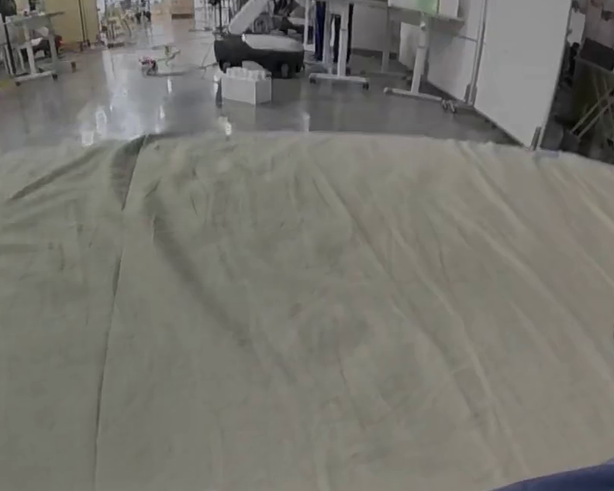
### What distance is the point at (557,182) from the camera at (mm)?
636

### Please tell me the depth of the point at (482,128) as seen from the camera. [mm]
3016

### What's the depth of the point at (332,94) in this frame (mm)?
3221

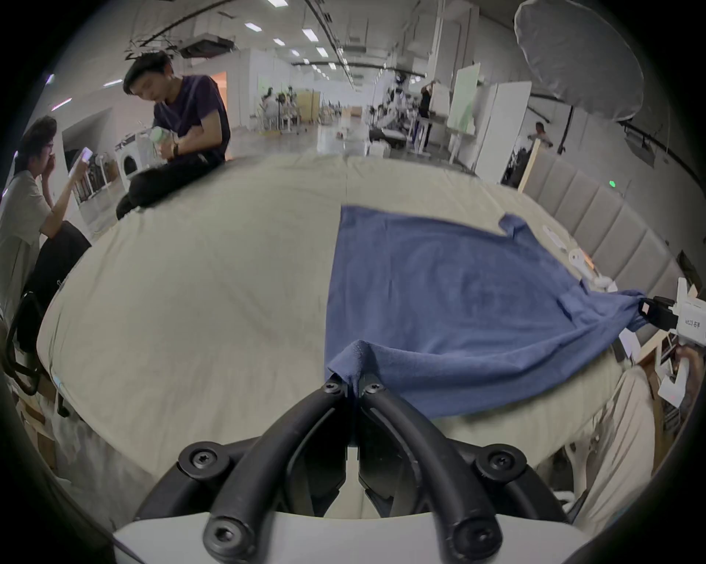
### What distance is the point at (510,220) from the camera at (mm)?
522

### Please tell me the depth of the point at (414,187) as seen from the camera. [mm]
632

### What's the depth of the point at (190,402) in this frame (mm)?
158

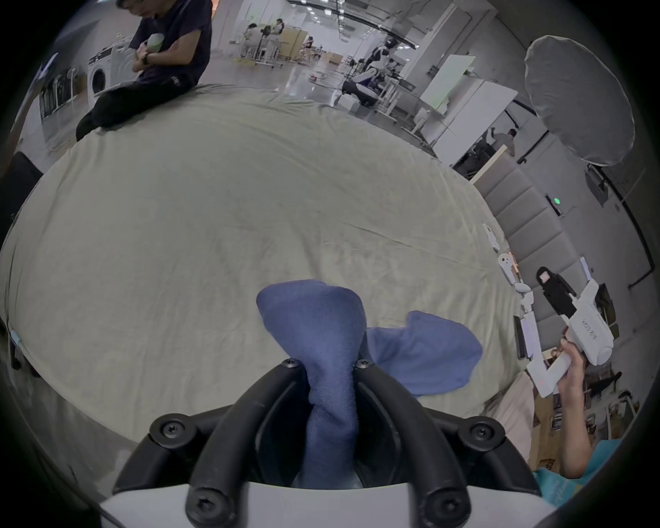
### What distance is the point at (445,217) from the camera at (mm)?
586

### Please tell me the depth of the point at (428,144) as seen from the camera. [mm]
2968

### What's the depth of the point at (356,222) in this frame (mm)?
383

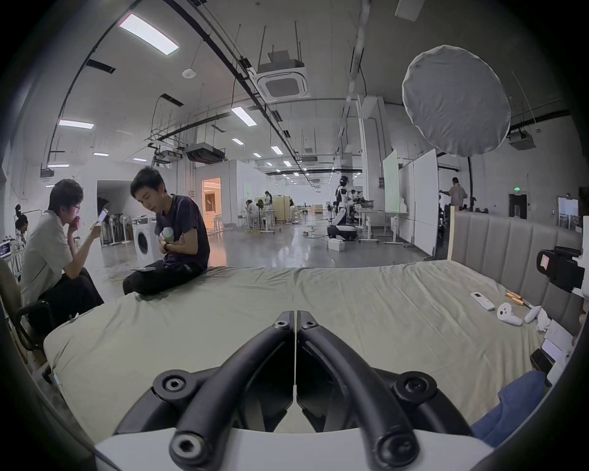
### What distance is the point at (290,238) from the camera at (mm)?
4714

### Please tell me the depth of the point at (292,118) as seen from the camera. [mm]
6030

### What's the depth of the point at (438,257) in this frame (mm)?
2248

